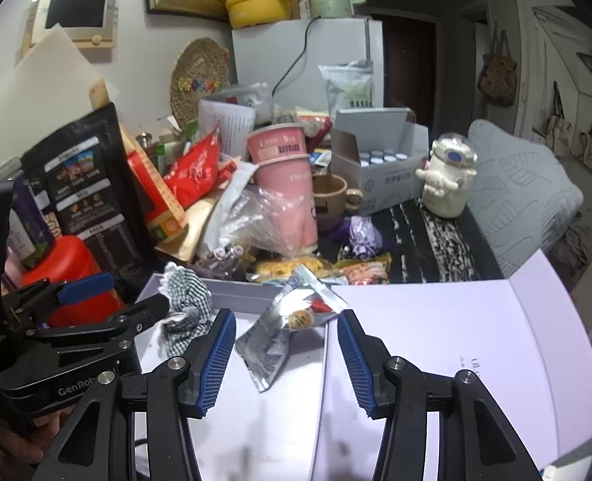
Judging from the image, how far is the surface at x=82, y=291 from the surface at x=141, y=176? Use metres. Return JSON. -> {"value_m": 0.153}
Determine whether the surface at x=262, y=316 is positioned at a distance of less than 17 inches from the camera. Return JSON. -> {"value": true}
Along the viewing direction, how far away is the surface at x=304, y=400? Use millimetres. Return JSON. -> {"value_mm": 209}
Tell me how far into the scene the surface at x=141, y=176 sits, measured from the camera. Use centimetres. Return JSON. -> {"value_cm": 24.5}
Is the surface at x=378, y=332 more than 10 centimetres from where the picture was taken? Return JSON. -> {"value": true}
